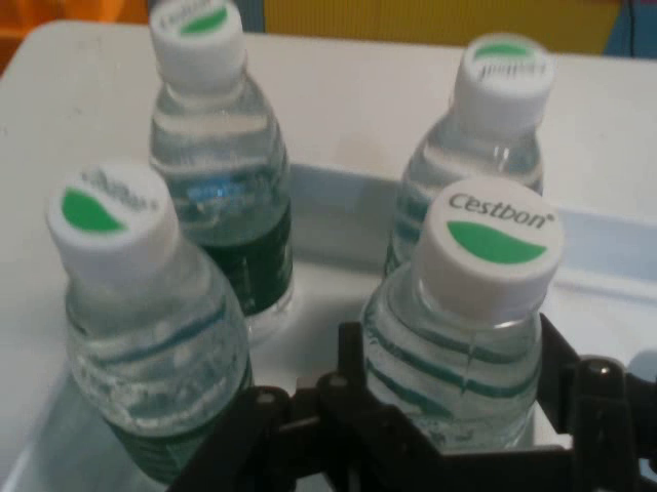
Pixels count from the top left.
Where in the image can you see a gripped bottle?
(482,132)

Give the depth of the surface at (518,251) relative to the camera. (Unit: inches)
Depth: 5.8 inches.

